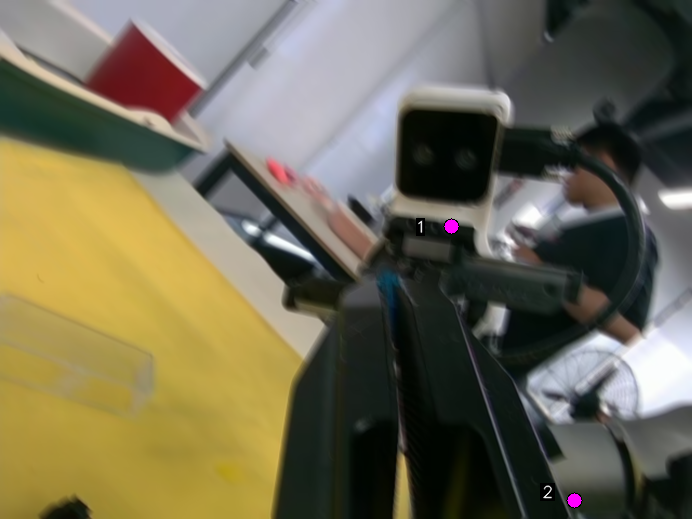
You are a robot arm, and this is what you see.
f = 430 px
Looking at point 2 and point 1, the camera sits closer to point 1.
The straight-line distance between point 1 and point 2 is 0.271 meters.
